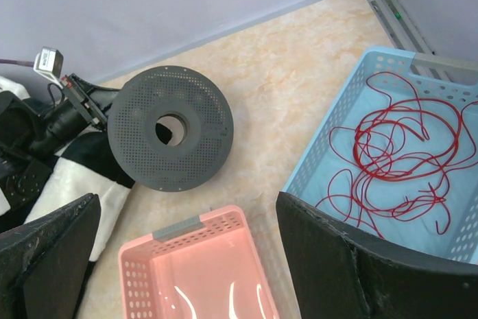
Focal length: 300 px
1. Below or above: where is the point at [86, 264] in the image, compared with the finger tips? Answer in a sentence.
In the image, the point at [86, 264] is below the finger tips.
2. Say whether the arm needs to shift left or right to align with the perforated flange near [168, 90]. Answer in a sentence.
Pretty sure it's left.
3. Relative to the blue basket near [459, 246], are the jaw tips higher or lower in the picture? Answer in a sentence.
In the picture, the jaw tips appear higher than the blue basket near [459, 246].
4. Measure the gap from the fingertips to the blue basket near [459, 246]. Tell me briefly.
15 in from the fingertips.
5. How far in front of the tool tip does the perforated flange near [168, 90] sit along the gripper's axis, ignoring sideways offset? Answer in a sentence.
It's 12 in.
